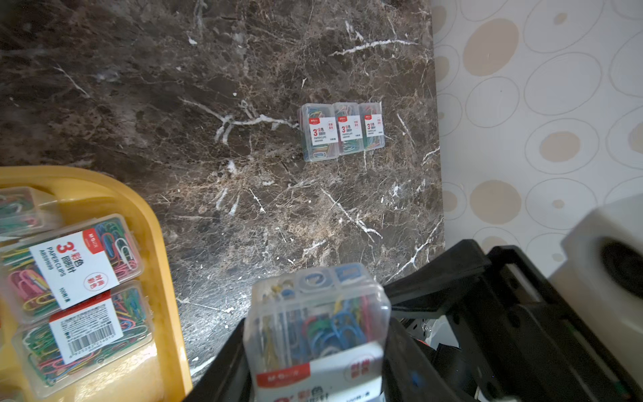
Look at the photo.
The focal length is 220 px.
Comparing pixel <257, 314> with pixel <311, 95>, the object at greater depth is pixel <311, 95>.
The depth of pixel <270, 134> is 283 mm.
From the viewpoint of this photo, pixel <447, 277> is 135 mm away.
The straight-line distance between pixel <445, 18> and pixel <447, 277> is 678 mm.
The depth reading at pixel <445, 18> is 562 mm.
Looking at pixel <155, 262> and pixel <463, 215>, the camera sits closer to pixel <155, 262>.
